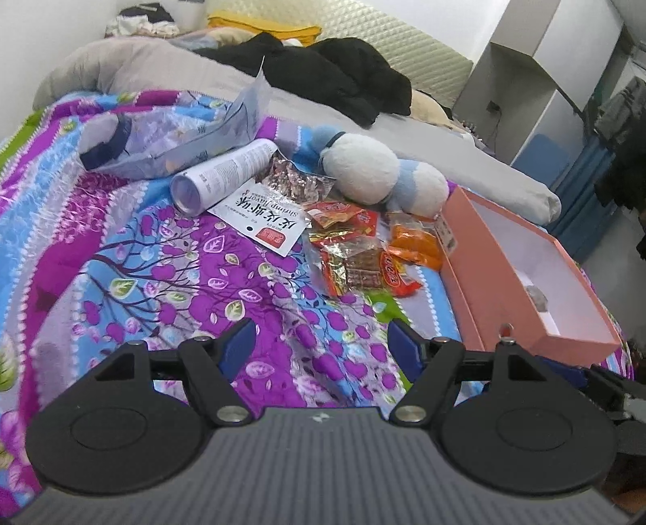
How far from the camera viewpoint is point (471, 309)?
37.2 centimetres

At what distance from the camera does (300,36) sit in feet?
4.420

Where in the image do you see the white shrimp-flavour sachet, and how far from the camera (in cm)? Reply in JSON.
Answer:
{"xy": [264, 222], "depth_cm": 39.0}

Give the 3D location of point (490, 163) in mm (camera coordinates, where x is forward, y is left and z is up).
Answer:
(990, -638, 344)

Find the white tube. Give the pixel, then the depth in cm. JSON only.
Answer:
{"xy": [222, 173], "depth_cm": 36.6}

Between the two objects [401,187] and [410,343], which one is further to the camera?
[401,187]

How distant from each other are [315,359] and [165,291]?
15.2cm

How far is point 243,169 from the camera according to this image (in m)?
0.402

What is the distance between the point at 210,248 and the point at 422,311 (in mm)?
279

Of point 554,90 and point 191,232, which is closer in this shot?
point 191,232

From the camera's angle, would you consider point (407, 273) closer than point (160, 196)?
No

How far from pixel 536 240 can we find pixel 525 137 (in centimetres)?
170.5

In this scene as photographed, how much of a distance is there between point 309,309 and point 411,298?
15.5 cm

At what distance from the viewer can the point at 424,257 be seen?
1.497ft

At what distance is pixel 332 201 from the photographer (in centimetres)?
44.5

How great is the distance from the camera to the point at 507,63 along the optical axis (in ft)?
5.400

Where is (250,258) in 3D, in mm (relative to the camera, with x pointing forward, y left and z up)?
(317, 77, -5)

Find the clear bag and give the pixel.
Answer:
(161, 141)

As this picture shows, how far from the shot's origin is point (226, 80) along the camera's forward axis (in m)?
0.573

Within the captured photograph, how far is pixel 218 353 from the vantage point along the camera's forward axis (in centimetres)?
9.9
